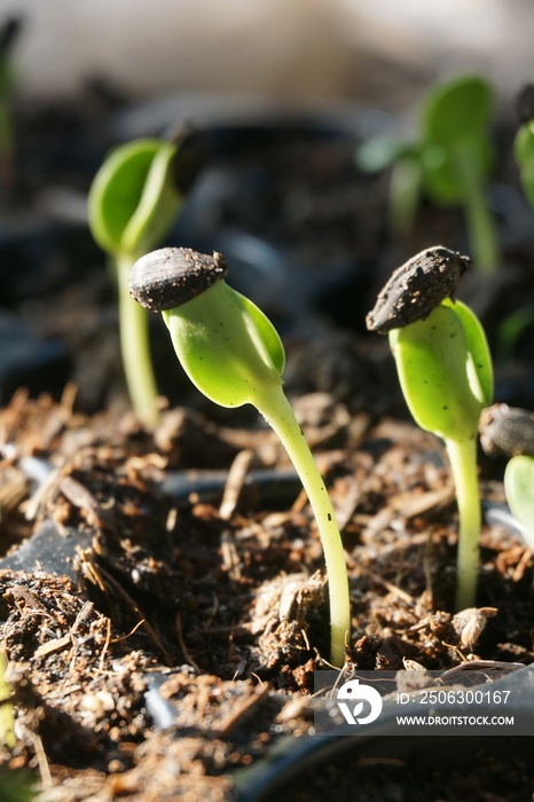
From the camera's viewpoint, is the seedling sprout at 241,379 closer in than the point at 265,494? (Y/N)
Y

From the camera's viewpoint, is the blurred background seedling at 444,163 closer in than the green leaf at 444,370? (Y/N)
N

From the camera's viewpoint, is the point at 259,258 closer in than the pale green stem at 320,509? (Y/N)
N

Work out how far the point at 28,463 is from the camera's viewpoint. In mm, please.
About 210 mm

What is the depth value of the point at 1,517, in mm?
About 194 mm

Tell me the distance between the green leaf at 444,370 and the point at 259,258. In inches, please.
About 5.4 in

